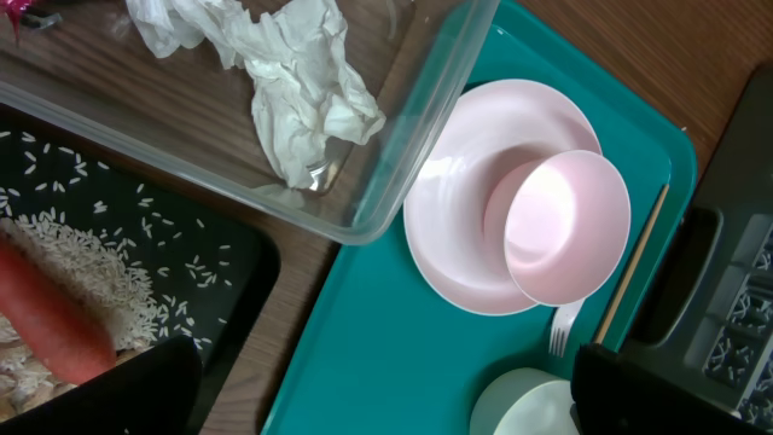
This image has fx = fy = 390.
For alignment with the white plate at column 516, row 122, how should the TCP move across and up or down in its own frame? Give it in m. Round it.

0.10 to the right, 0.00 up

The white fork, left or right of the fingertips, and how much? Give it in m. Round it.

0.16 to the right

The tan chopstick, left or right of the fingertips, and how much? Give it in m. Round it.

0.28 to the right

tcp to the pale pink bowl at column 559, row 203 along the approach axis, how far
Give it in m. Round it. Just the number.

0.24

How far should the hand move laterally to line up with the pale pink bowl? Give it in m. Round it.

0.15 to the right

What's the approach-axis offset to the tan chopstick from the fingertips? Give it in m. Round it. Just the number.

0.29

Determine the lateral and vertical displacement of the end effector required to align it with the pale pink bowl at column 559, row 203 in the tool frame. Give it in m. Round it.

0.15 to the right, 0.07 down

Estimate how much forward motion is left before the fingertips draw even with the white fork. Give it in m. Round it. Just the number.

0.21

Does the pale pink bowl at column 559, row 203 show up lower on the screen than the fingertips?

no

